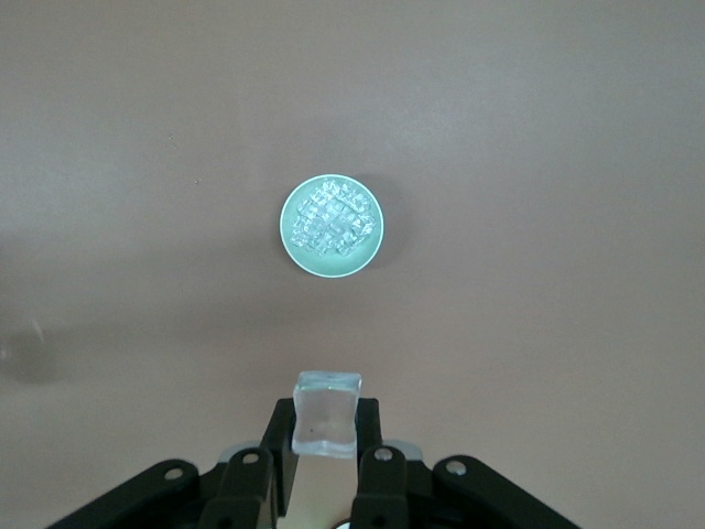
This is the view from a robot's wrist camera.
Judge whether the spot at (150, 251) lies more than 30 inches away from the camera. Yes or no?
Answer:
no
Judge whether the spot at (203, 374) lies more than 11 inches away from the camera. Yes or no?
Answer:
yes
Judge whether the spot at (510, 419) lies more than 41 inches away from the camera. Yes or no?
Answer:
no
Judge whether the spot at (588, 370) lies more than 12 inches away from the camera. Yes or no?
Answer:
yes
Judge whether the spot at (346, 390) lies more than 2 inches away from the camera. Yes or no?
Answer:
yes
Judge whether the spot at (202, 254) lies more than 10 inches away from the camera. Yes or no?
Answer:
yes
